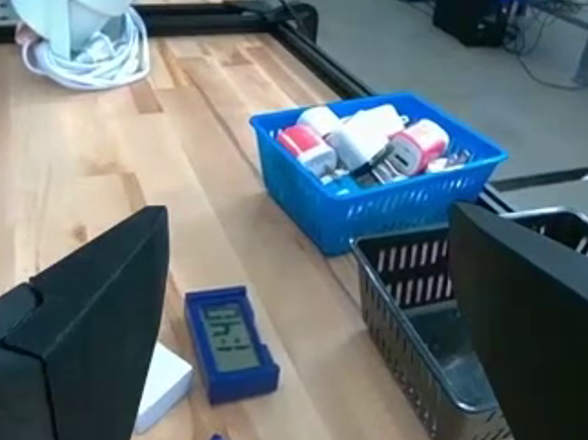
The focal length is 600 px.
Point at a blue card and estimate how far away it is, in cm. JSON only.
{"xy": [226, 344], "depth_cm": 30.4}
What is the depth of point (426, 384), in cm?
26.4
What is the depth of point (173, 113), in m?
0.561
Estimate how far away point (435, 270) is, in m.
0.340
